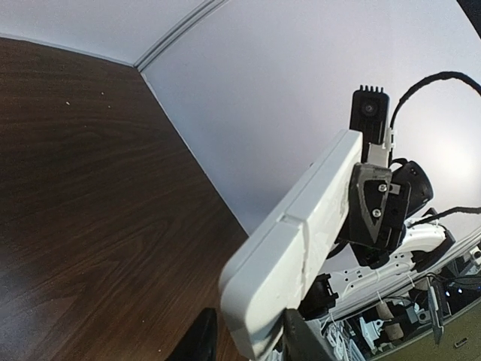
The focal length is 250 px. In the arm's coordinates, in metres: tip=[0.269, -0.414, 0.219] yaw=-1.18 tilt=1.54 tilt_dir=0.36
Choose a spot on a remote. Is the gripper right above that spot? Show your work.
Remote: at (301, 241)
Spot straight below the gripper: (249, 319)
Error right in the image ≈ -0.013 m, ignoring height (the point only appears right of the landing spot because of the viewpoint)
Error up in the image ≈ 0.012 m
Image right, in the arm's axes = (cos(yaw), sin(yaw)) = (cos(-1.18), sin(-1.18)) = (0.381, -0.925)
Image up, in the arm's axes = (-sin(yaw), cos(yaw)) = (0.925, 0.381)
Move = error right * image right + error up * image up = -0.013 * (0.381, -0.925) + 0.012 * (0.925, 0.381) = (0.006, 0.017) m
New position = tip + move = (0.269, -0.414) + (0.006, 0.017) = (0.275, -0.397) m
Length of the move = sqrt(0.006^2 + 0.017^2) = 0.018 m
Lined up (within 0.02 m)? 0.018 < 0.02, so yes
